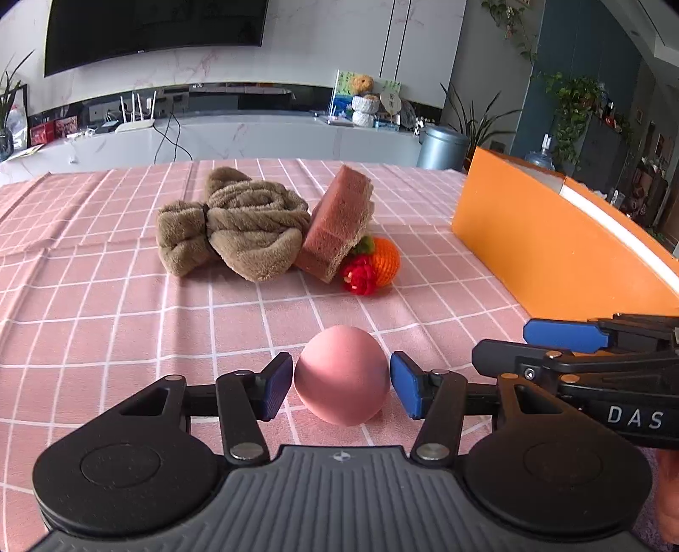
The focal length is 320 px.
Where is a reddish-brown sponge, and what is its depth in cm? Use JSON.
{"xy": [340, 219], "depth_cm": 21.6}
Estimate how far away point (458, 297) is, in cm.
27.8
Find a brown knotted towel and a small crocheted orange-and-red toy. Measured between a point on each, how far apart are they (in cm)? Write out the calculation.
Brown knotted towel: at (251, 223), depth ≈ 22.8 cm
Small crocheted orange-and-red toy: at (373, 269), depth ≈ 24.2 cm
Difference in the image plane ≈ 9.9 cm
Depth difference = 24.2 - 22.8 = 1.4 cm
Straight-line distance = sqrt(difference in the image plane^2 + depth difference^2) = sqrt(9.9^2 + 1.4^2) = 10.0 cm
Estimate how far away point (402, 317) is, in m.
0.244
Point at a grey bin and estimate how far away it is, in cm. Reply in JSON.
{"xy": [444, 146], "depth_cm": 142.3}
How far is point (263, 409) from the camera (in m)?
0.093
